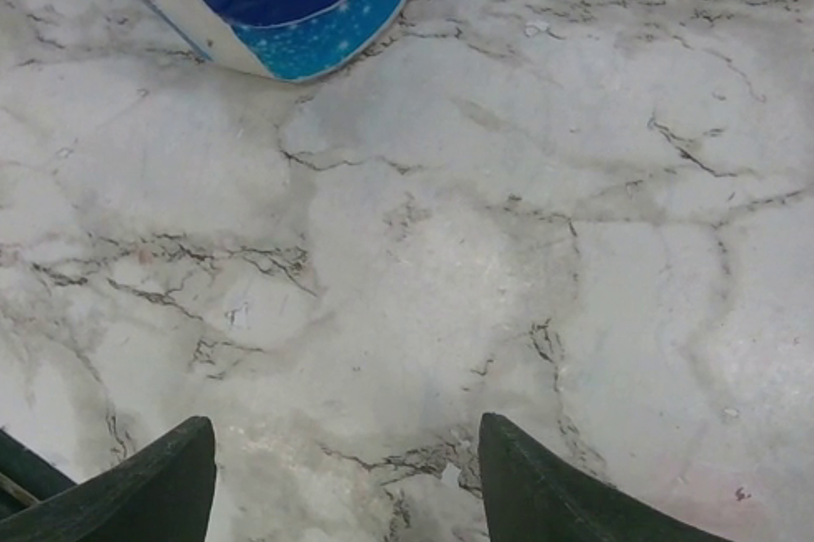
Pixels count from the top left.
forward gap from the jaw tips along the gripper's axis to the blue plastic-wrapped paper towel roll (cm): 12.1
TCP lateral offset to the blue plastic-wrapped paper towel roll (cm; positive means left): 1.9
